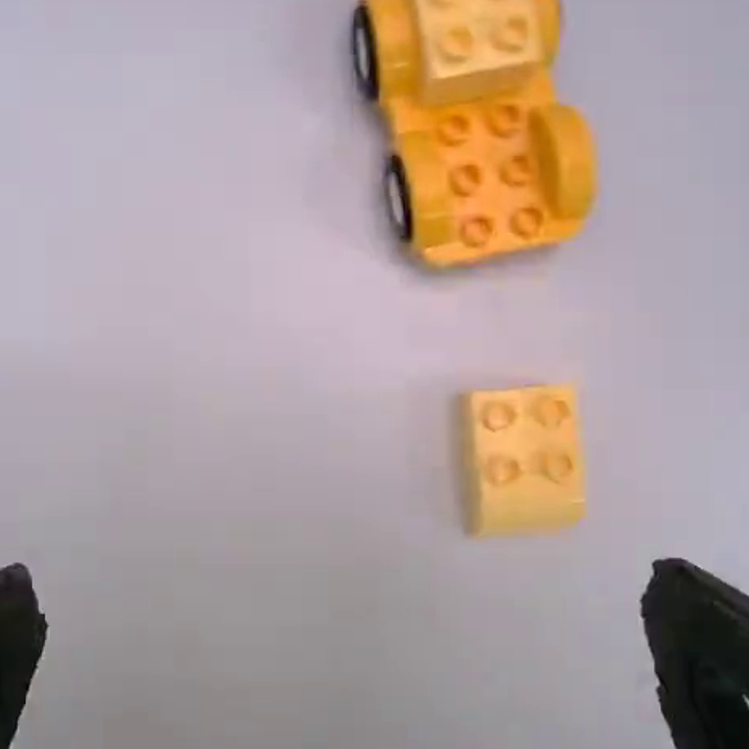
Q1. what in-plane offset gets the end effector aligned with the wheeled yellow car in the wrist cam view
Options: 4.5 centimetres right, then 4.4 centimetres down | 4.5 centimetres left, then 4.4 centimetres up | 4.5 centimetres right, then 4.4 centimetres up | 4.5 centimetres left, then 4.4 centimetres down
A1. 4.5 centimetres right, then 4.4 centimetres up

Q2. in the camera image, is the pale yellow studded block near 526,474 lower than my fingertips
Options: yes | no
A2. no

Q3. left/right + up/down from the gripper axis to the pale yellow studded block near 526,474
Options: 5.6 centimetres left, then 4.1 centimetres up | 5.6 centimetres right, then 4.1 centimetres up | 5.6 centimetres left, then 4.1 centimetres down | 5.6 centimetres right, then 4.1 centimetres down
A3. 5.6 centimetres right, then 4.1 centimetres down

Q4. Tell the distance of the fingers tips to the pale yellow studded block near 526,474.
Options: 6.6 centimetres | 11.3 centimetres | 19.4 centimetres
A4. 11.3 centimetres

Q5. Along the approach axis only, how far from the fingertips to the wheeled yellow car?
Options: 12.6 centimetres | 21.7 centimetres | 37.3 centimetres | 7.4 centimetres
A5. 12.6 centimetres

